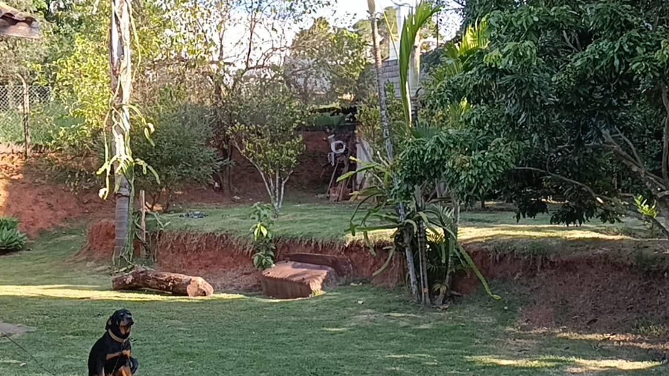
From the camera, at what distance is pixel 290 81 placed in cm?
2238

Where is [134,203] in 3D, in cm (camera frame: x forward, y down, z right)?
(1446, 28, -359)

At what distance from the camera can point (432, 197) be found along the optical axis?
10.1m

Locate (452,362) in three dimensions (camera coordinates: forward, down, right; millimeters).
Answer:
(6811, 1483, 1009)

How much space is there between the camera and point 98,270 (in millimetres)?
13881

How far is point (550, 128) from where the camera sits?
6.55m

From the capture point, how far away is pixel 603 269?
28.1ft

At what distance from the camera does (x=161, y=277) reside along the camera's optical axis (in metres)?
11.0

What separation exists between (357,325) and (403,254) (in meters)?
1.61

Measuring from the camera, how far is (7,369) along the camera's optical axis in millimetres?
6293

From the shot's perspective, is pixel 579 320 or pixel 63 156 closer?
pixel 579 320

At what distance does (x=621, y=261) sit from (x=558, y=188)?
1440 mm

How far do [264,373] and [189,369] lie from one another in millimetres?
628

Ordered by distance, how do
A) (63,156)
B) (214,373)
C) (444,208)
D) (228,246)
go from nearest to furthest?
(214,373)
(444,208)
(228,246)
(63,156)

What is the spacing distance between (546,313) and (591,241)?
1.24 meters

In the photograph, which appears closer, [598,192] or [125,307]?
[598,192]

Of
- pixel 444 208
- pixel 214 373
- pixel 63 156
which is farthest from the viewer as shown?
pixel 63 156

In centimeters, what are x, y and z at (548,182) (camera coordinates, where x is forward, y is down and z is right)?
(751, -5, 200)

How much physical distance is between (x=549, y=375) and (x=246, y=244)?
6.89 meters

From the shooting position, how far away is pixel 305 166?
22742 millimetres

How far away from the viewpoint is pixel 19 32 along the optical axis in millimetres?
7721

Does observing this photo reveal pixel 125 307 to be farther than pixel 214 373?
Yes

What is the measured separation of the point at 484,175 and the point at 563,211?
1.68 metres
